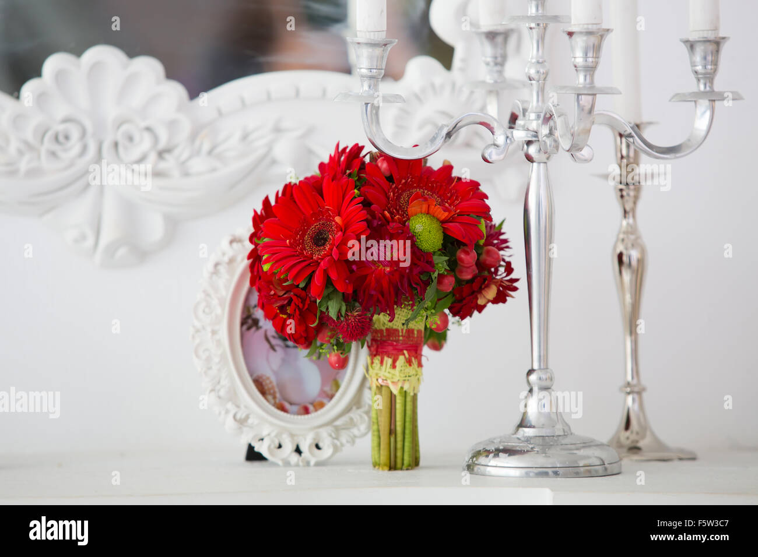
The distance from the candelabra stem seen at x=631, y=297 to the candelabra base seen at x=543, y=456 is 22.2 cm.
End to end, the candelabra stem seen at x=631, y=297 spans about 29.4 cm.
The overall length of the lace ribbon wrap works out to 7.2 cm.
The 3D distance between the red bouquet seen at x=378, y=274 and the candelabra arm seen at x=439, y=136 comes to 11.6 cm.
